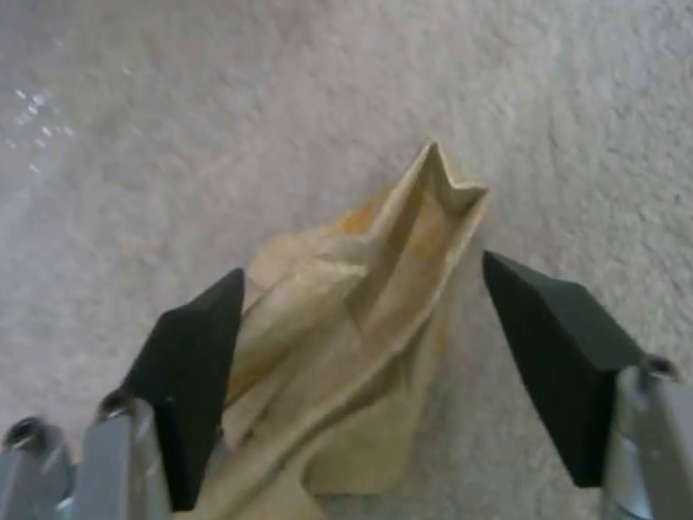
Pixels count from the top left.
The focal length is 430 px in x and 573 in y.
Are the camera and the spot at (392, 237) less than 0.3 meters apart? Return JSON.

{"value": true}

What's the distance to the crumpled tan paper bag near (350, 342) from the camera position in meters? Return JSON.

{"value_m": 0.147}

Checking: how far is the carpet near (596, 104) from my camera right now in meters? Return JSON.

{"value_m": 0.181}

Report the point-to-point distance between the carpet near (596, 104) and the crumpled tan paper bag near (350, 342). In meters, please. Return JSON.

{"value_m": 0.129}

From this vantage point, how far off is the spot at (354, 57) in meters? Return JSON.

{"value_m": 0.192}

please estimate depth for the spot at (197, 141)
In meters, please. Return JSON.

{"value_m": 0.189}

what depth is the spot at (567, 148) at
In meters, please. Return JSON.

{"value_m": 0.178}

